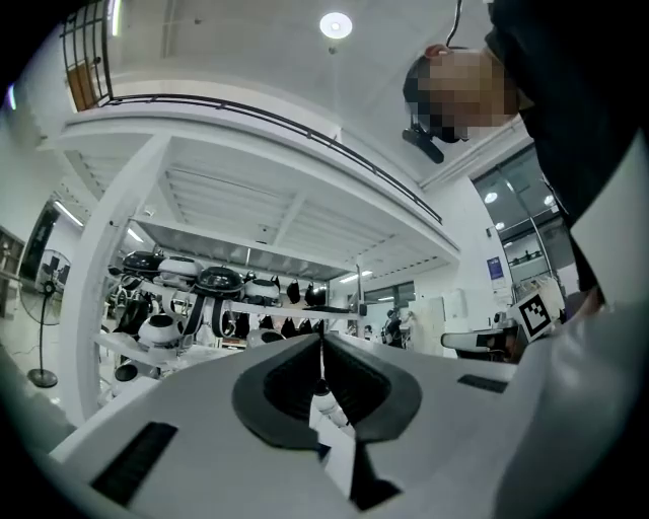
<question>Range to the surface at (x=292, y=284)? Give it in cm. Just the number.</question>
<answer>166.9</answer>
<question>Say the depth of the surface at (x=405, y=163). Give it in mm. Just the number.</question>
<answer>3431</answer>
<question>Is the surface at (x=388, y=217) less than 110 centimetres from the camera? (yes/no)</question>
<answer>no</answer>
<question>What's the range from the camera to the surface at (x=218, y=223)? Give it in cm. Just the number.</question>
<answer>250.4</answer>
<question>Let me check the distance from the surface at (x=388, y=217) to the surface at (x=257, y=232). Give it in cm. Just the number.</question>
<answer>230.8</answer>
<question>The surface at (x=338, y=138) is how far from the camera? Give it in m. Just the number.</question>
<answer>2.811</answer>
